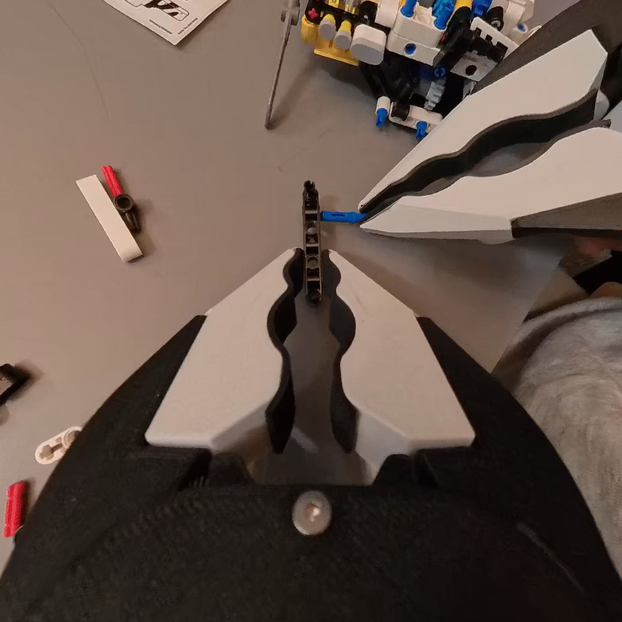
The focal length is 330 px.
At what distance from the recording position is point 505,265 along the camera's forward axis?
0.191 m

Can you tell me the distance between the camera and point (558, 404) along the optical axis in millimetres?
161

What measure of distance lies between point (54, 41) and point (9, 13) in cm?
2.1

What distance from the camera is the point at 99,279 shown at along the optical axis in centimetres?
13.8

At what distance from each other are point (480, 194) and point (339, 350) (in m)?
0.087

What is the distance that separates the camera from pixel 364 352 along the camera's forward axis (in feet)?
0.277

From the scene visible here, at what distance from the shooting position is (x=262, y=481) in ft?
0.465

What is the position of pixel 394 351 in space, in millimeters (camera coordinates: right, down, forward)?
(21, 10, 85)

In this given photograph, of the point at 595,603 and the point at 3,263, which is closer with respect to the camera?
the point at 595,603

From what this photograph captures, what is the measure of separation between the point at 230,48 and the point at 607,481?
0.857 feet

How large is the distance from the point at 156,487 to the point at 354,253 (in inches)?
5.23

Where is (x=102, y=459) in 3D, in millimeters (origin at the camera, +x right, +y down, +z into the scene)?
(-38, 27, 64)

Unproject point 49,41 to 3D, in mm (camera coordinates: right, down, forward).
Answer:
(-120, -125, 147)

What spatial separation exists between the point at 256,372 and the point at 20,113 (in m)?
0.161

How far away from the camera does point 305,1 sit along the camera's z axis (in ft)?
0.575

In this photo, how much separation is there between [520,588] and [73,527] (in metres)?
0.065

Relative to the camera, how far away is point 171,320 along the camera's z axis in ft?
0.467

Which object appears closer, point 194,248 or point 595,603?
point 595,603

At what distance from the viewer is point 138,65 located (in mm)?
156

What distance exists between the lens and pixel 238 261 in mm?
153
